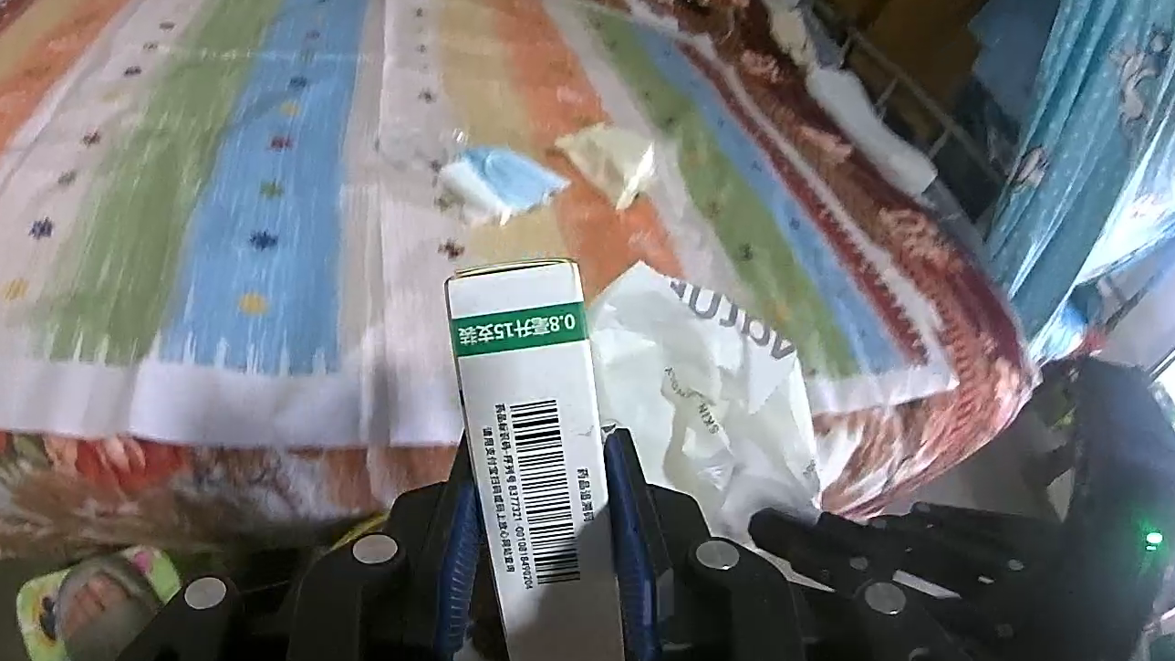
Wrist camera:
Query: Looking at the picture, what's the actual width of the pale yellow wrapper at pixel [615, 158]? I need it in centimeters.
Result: 8.8 cm
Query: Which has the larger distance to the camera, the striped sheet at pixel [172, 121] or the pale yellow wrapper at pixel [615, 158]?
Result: The pale yellow wrapper
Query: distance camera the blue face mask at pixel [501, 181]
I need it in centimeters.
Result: 48.3 cm
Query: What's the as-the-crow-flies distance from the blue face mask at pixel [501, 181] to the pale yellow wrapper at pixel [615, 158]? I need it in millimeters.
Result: 123 mm
